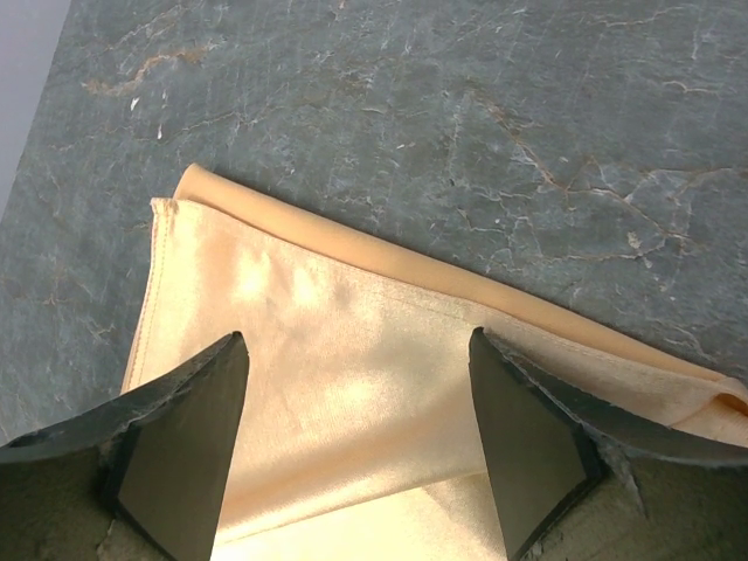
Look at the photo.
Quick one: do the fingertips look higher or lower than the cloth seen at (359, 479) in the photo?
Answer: higher
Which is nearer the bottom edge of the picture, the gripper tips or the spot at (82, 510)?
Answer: the spot at (82, 510)
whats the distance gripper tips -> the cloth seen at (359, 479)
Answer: 0.058 m
